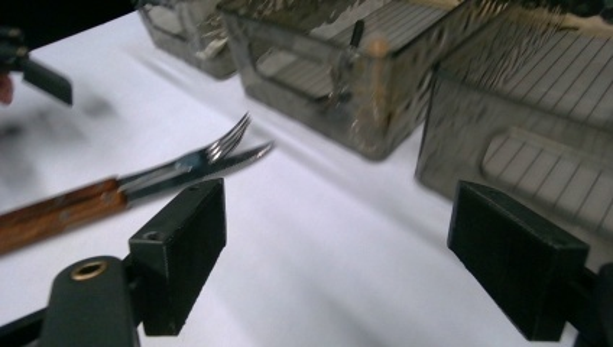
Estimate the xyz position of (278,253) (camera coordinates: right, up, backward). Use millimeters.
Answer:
(-16, -45, -176)

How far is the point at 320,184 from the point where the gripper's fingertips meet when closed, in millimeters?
92

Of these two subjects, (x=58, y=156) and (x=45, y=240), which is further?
(x=58, y=156)

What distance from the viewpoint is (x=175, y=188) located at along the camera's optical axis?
0.214 meters

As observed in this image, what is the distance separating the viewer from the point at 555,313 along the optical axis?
0.066 m

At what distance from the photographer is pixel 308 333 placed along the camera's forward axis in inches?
5.75

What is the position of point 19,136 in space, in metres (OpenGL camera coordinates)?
(-0.267, 0.034, -0.291)

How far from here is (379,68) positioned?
0.521 ft

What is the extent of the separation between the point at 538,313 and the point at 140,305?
0.273 feet

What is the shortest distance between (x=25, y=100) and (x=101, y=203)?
234 mm

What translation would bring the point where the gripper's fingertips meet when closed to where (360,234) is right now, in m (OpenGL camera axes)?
(0.022, -0.028, -0.064)

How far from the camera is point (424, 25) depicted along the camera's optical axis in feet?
1.085

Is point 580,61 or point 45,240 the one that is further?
point 580,61

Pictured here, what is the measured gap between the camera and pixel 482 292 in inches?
5.83

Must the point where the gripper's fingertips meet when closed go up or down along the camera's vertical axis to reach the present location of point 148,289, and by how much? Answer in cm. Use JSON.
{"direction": "down", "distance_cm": 1.8}

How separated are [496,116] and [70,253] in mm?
246

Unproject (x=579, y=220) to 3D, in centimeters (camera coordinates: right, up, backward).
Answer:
(11.6, -2.0, -13.2)

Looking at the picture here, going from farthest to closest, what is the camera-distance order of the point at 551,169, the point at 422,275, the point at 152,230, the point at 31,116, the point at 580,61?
the point at 31,116 > the point at 580,61 > the point at 551,169 > the point at 422,275 > the point at 152,230

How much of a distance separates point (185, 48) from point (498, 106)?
29.6 cm

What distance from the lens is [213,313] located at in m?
0.158

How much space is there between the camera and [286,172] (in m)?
0.215

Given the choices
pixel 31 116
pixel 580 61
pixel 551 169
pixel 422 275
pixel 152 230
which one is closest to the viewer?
pixel 152 230

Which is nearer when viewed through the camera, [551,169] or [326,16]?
[551,169]

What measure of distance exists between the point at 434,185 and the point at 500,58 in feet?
0.338

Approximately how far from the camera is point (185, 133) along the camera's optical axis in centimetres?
26.0

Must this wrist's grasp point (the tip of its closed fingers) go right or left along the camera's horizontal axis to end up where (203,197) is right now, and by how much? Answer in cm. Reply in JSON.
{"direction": "left", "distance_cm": 3.6}

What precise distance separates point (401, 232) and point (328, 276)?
1.87 inches
